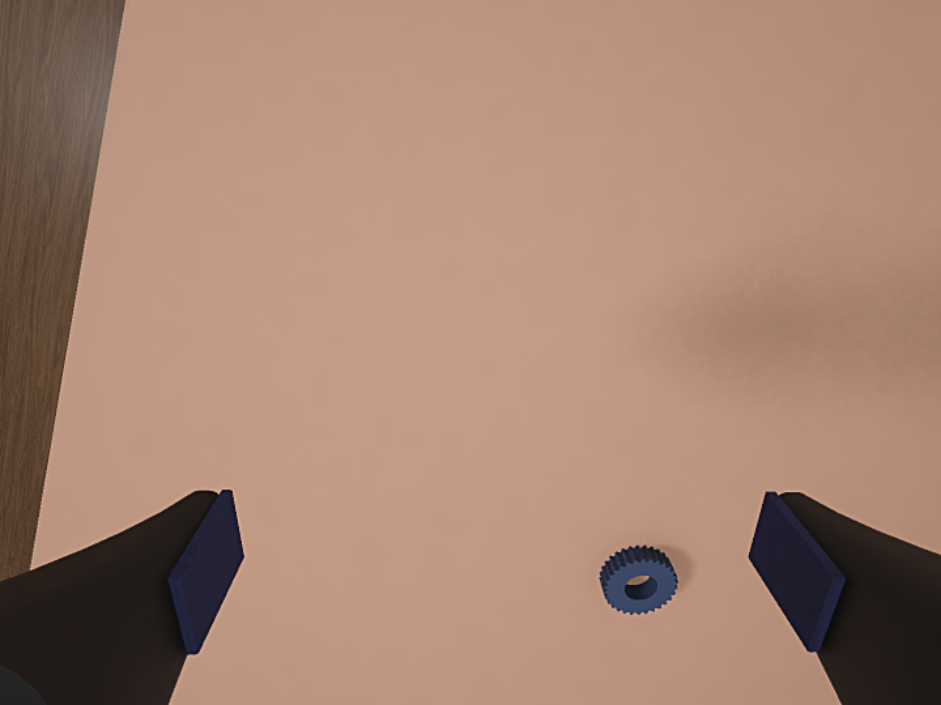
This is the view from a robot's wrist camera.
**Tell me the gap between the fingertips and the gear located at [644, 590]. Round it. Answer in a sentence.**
The distance from the fingertips to the gear located at [644, 590] is 15 cm.

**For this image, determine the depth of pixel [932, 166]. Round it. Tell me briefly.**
The camera sees pixel [932, 166] at a depth of 17 cm.

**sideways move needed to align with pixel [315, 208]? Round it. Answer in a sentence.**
Compared with the fingertips, pixel [315, 208] sits off to the side by 5 cm to the left.

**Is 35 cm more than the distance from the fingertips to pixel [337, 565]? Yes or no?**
yes

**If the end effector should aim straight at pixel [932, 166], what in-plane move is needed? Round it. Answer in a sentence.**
Lining up the fingers on pixel [932, 166] means moving them 13 cm to the right and 5 cm up.

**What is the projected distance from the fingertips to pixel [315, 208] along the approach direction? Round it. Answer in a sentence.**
The gripper's remaining advance to be level with pixel [315, 208] is 9 cm.

